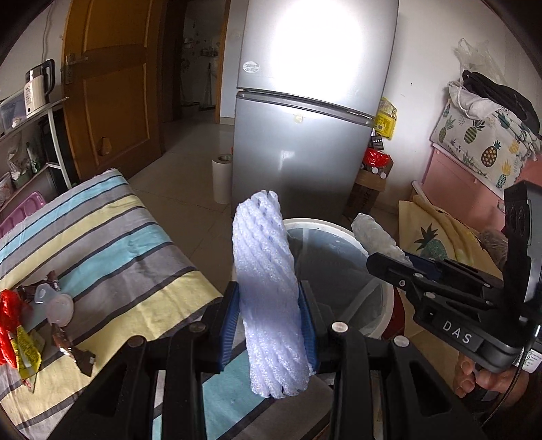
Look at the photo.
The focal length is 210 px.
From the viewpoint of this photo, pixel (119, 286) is 17.9cm away.
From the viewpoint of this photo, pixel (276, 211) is 11.7cm away.
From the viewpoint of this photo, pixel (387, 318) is 23.1cm away.
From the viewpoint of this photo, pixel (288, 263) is 10.4cm away.
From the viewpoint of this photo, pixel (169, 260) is 21.8cm away.
